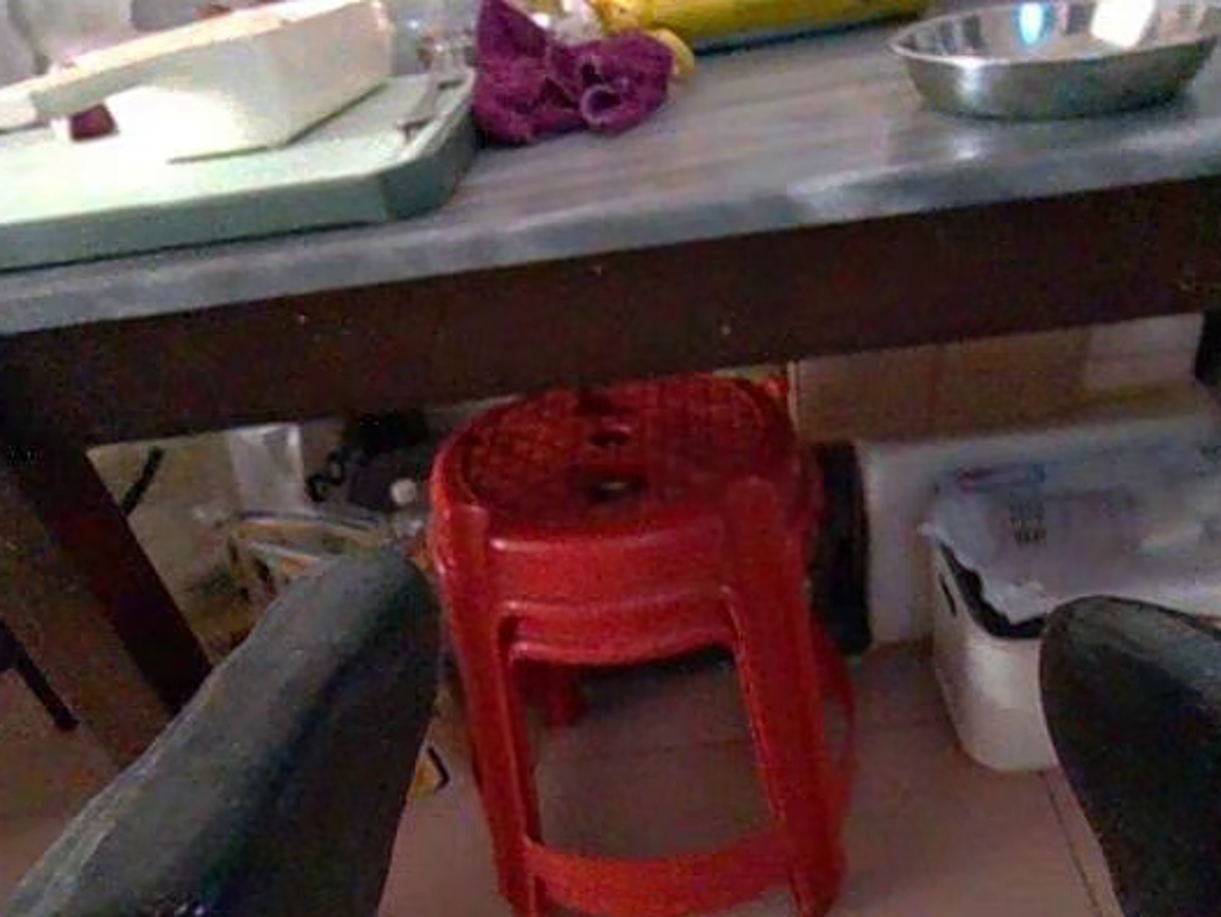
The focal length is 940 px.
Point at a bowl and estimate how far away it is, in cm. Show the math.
Position in the image: (1110, 56)
Edges: (906, 64), (1208, 56)
Span in pixels = sqrt((1208 - 906)^2 + (64 - 56)^2) = 302 px
Actual span: about 12.6 cm
Depth = focal length * actual span / span in pixels = 940 * 12.6 / 302 = 39.2 cm
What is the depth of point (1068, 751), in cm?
9.7
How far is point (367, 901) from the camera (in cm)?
8.0
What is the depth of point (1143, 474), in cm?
93.8
